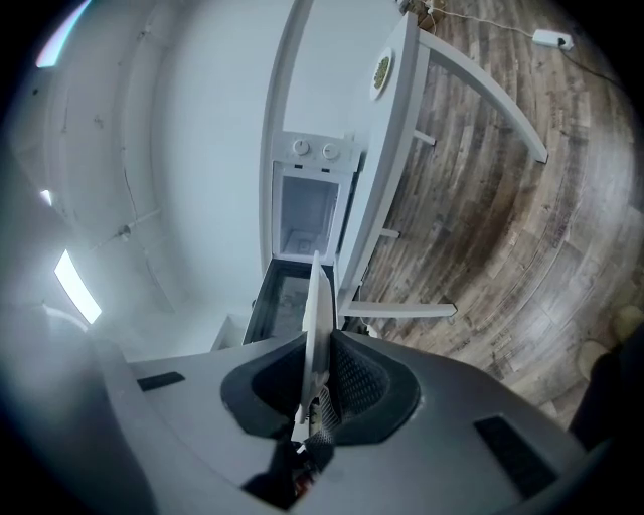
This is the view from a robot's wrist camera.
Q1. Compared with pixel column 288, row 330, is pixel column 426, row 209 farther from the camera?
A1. Yes

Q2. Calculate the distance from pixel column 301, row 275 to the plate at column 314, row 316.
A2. Straight line: 17.0 inches.

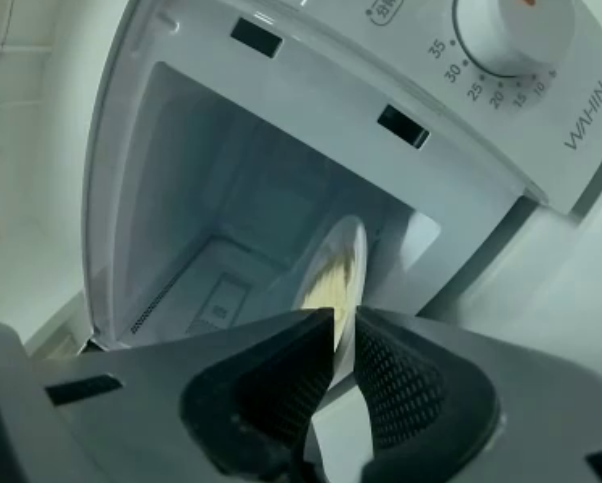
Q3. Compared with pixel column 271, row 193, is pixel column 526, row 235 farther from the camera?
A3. No

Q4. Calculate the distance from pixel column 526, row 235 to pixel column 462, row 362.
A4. Straight line: 4.1 inches.

